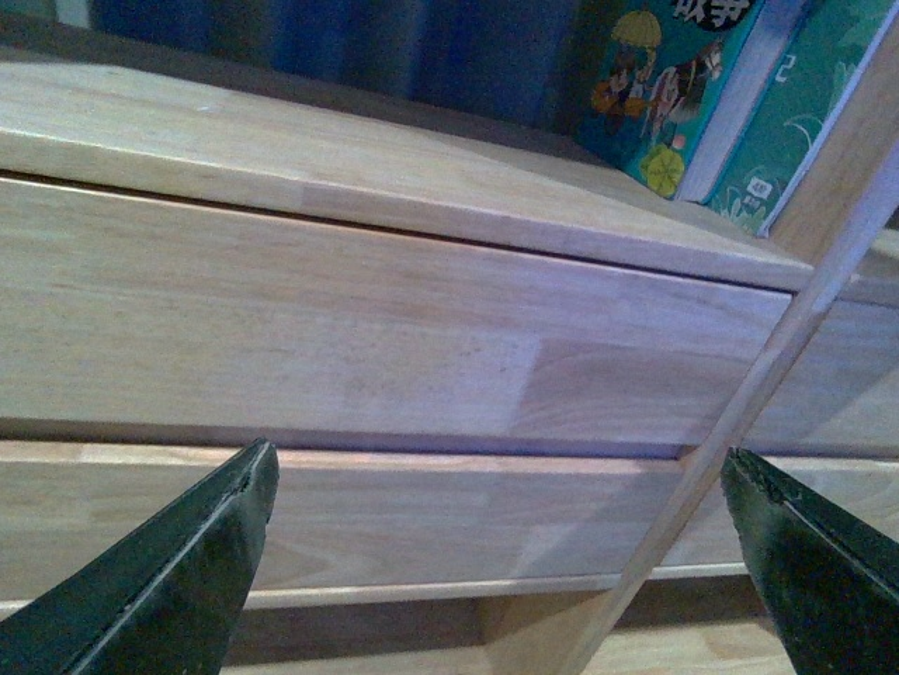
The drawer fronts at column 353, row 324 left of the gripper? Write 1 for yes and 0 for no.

1

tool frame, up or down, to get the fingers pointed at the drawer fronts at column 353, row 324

The gripper should go down.

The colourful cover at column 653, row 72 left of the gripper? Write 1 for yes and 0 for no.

0

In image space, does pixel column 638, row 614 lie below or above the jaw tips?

Pixel column 638, row 614 appears below the jaw tips in the image.

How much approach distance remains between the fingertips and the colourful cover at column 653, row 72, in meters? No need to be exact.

Close to 0.41 meters.

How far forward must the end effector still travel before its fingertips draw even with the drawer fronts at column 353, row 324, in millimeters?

Something like 191 millimeters.

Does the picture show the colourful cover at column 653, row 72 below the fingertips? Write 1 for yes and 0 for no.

0.

